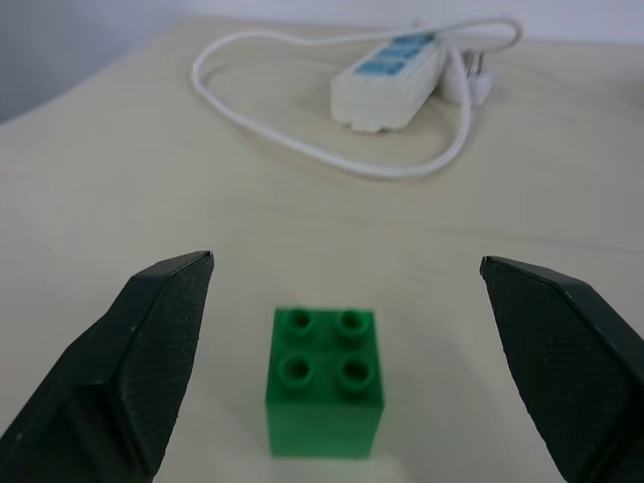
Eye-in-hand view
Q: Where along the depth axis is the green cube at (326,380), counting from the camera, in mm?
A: The green cube at (326,380) has a depth from the camera of 111 millimeters.
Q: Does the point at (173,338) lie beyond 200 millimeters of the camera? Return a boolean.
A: False
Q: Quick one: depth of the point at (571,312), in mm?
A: Measured from the camera, the point at (571,312) is 68 millimeters away.
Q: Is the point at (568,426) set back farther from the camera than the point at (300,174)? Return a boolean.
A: False
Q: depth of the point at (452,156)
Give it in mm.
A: The camera is separated from the point at (452,156) by 271 millimeters.
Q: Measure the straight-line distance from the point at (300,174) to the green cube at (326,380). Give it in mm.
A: The real-world distance between the point at (300,174) and the green cube at (326,380) is approximately 169 millimeters.
